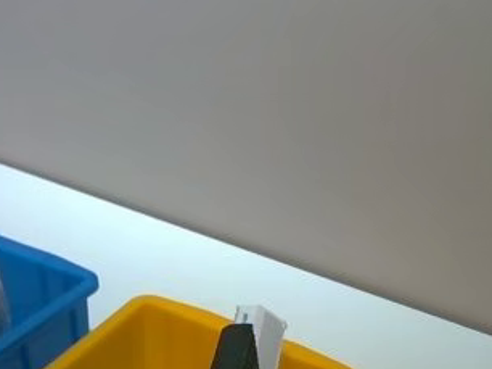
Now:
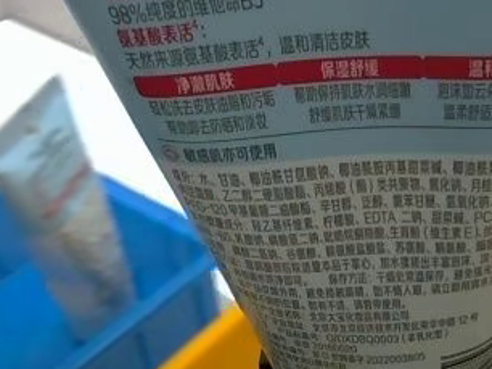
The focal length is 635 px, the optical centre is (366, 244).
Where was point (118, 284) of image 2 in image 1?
out of view
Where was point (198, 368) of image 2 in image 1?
[79, 368]
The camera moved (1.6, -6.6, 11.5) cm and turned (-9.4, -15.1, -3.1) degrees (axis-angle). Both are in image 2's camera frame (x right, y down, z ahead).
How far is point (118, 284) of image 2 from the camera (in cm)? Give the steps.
Match in image 1: out of view, so can't triangulate
Depth by eye ≈ 39.1 cm
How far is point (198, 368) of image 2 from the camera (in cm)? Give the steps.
Match in image 1: (79, 368)
Lens distortion: small
Corrected for the turn = (79, 368) rotated by (9.4, 15.1, 3.1) degrees = (263, 247)
Parallax in y = 247 − 368 = -121 px
Pixels from centre = 247 − 244 = 3 px
Depth = (focal length × move down − pixels from centre × move ahead) / parallax = (635 × (-6.6) − 3 × 11.5) / (-121) = (-4191 − 34.5) / (-121) = -4225.5 / (-121) = 34.9 cm
